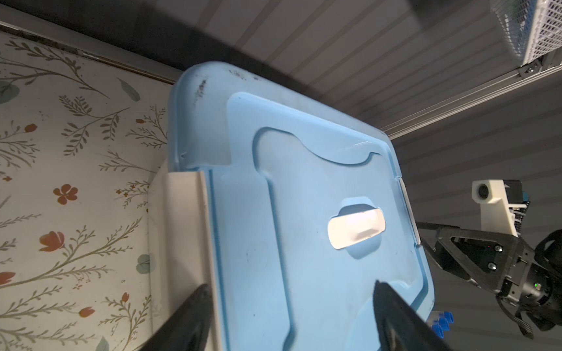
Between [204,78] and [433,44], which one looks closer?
[204,78]

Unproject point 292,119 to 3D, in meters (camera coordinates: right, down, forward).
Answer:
(0.010, -0.044, 0.185)

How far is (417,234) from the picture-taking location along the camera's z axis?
12.34 inches

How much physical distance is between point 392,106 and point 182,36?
531mm

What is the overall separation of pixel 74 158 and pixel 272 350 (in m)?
0.247

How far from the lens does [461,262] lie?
253 mm

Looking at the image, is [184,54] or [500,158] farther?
[500,158]

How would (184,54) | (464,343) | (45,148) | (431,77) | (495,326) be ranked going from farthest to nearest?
(464,343), (495,326), (431,77), (184,54), (45,148)

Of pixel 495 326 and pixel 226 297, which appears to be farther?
pixel 495 326

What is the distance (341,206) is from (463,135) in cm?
62.8

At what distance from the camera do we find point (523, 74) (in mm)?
496

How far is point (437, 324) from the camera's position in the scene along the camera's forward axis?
1.103ft

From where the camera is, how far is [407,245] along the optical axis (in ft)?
0.928

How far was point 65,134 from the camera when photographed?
0.227m

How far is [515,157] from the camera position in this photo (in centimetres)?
51.7

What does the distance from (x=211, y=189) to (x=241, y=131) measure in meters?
0.042

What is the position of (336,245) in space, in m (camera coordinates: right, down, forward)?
(0.046, 0.053, 0.179)

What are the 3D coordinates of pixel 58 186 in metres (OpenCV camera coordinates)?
(-0.205, 0.009, 0.214)

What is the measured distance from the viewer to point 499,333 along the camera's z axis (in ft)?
1.729

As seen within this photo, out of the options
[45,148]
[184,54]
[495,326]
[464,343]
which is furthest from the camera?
[464,343]

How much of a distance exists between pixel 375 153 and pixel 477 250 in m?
0.168

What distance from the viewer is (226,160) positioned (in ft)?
0.421

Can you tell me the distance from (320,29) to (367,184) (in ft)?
0.752
